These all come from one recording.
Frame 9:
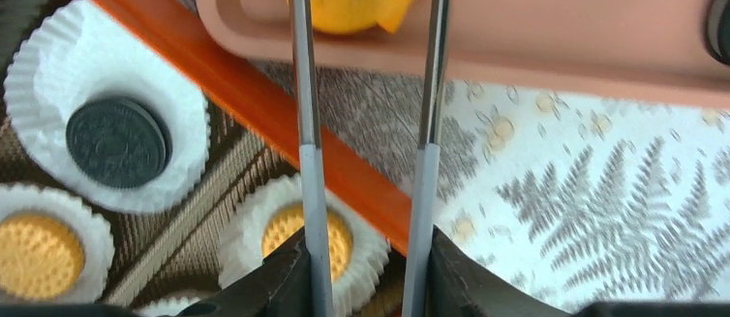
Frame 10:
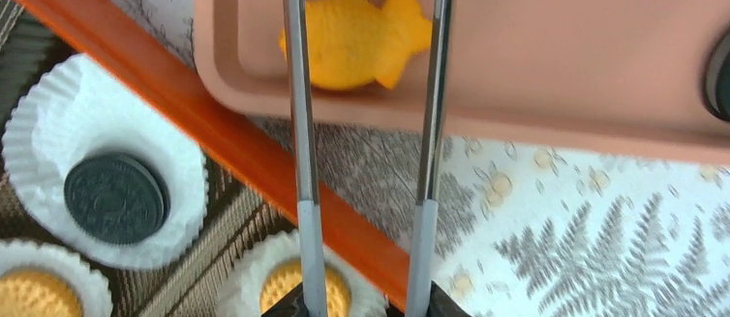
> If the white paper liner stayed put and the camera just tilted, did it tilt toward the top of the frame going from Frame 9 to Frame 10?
yes
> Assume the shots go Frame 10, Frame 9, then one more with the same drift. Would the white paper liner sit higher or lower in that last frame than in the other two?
higher
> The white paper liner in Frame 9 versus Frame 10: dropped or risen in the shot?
risen
